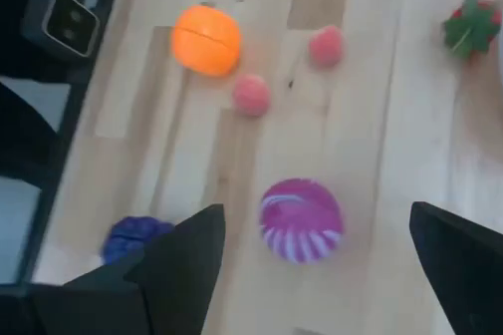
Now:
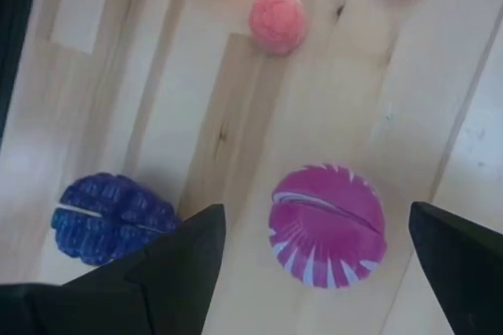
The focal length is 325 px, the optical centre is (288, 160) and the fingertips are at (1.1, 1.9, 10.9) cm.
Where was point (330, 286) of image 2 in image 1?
[306, 256]
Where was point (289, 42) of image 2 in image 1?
[261, 107]
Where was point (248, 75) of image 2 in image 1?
[235, 134]
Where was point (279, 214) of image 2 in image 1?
[266, 213]
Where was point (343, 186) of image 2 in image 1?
[307, 187]
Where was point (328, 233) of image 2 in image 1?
[300, 216]
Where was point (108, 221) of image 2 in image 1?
[143, 244]
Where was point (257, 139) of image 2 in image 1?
[247, 176]
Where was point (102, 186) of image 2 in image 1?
[136, 224]
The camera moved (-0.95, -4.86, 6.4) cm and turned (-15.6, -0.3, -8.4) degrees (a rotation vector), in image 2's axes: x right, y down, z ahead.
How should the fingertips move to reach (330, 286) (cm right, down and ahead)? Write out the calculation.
Same point in image 1: (306, 256)
Lens distortion: small
With the camera's turn undone = (306, 256) rotated by (15.6, 0.3, 8.4) degrees = (300, 167)
Shift in y = 167 − 286 = -119 px
Pixels from centre = 167 − 160 = 7 px
Depth = (focal length × move down − pixels from centre × move ahead) ÷ shift = (325 × (-4.86) − 7 × 6.4) ÷ (-119) = (-1579.5 − 44.8) ÷ (-119) = -1624.3 ÷ (-119) = 13.6 cm
Right of the camera = (x − centre x) × depth ÷ focal length = (330 − 288) × 13.6 ÷ 325 = 1.8 cm
Down from the camera = (y − centre y) × depth ÷ focal length = (286 − 160) × 13.6 ÷ 325 = 5.3 cm
From the fingertips = (right, down, depth) − fingertips = (1.8, 5.3, 13.6) − (1.1, 1.9, 10.9) = (0.7, 3.4, 2.7) cm
Would closing now pinch that exact spot? no
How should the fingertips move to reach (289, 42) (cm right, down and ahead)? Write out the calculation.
Same point in image 1: (261, 107)
Lens distortion: small
With the camera's turn undone = (261, 107) rotated by (15.6, 0.3, 8.4) degrees = (276, 6)
Shift in y = 6 − 42 = -36 px
Pixels from centre = 6 − 160 = -154 px
Depth = (focal length × move down − pixels from centre × move ahead) ÷ shift = (325 × (-4.86) − (-154) × 6.4) ÷ (-36) = (-1579.5 − (-985.6)) ÷ (-36) = -593.9 ÷ (-36) = 16.5 cm
Right of the camera = (x − centre x) × depth ÷ focal length = (289 − 288) × 16.5 ÷ 325 = 0.1 cm
Down from the camera = (y − centre y) × depth ÷ focal length = (42 − 160) × 16.5 ÷ 325 = -6.0 cm
From the fingertips = (right, down, depth) − fingertips = (0.1, -6.0, 16.5) − (1.1, 1.9, 10.9) = (-1.0, -7.9, 5.6) cm
Would closing now pinch that exact spot? no
